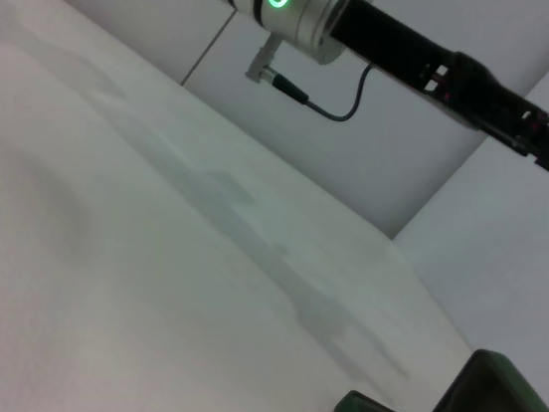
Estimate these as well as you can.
Of the surface at column 142, row 266 and the surface at column 126, row 96, nearest the camera position is the surface at column 142, row 266.
The depth of the surface at column 520, row 108 is 11 inches.
Seen from the camera, the surface at column 115, row 336 lies at a depth of 10 inches.
From the viewpoint of this photo, the surface at column 435, row 115 is 32 inches away.
In this image, the depth of the surface at column 377, row 274 is roughly 27 inches.
The depth of the surface at column 37, row 168 is 13 inches.
